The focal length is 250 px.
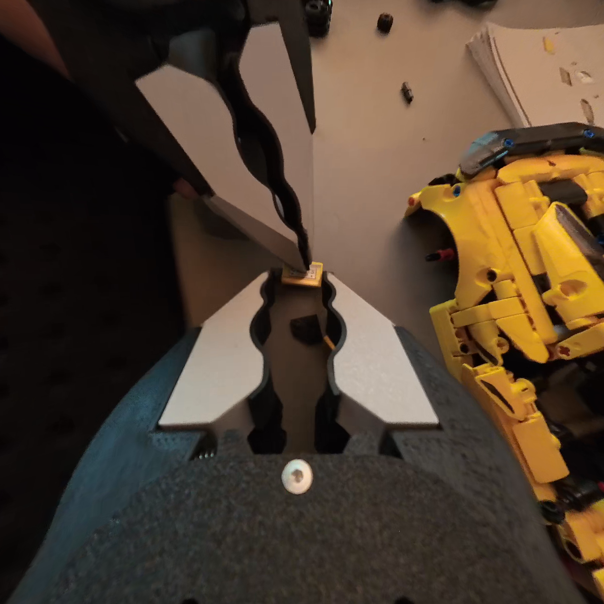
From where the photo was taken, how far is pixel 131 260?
134 millimetres

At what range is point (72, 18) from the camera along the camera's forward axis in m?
0.073

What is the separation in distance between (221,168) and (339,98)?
15.7 cm

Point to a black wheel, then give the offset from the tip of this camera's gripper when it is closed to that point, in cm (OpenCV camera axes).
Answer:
(315, 13), offset (1.2, -21.3, 4.8)

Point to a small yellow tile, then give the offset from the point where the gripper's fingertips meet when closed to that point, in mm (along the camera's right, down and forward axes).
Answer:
(305, 279), offset (3, 2, -1)

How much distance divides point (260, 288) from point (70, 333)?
93 mm

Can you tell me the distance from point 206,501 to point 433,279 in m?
0.169

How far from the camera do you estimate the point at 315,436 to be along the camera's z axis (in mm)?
137

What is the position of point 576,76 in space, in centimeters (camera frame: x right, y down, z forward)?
(24.2, -19.9, 22.3)

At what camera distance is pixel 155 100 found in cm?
8.7

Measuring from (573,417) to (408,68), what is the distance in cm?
27.6

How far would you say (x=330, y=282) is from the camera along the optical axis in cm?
12.2

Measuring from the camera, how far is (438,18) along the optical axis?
0.235 m

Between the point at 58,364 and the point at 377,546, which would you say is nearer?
the point at 377,546

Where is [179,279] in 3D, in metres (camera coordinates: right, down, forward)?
(-0.073, -0.013, 0.152)

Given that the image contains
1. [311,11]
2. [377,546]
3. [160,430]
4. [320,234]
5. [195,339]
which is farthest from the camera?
[311,11]

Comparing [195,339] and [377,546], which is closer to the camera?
[377,546]

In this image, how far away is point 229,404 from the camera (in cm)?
6.7

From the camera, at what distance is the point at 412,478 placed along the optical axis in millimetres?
49
